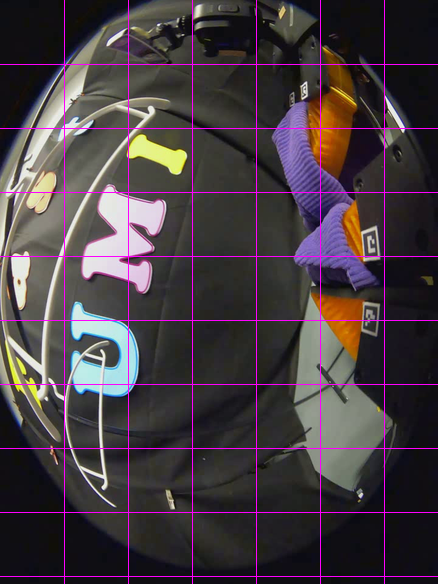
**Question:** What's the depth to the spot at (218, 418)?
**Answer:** 706 millimetres.

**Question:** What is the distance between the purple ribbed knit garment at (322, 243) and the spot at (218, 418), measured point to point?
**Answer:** 838 millimetres.

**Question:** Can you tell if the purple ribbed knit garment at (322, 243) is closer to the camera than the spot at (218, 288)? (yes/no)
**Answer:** Yes.

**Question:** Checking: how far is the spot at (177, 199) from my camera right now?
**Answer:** 614 millimetres.

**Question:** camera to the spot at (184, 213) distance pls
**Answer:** 621 millimetres.

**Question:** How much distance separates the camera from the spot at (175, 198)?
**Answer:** 610 millimetres.

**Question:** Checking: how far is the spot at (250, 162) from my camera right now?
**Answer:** 738 millimetres.

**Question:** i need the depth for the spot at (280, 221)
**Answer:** 822 millimetres.

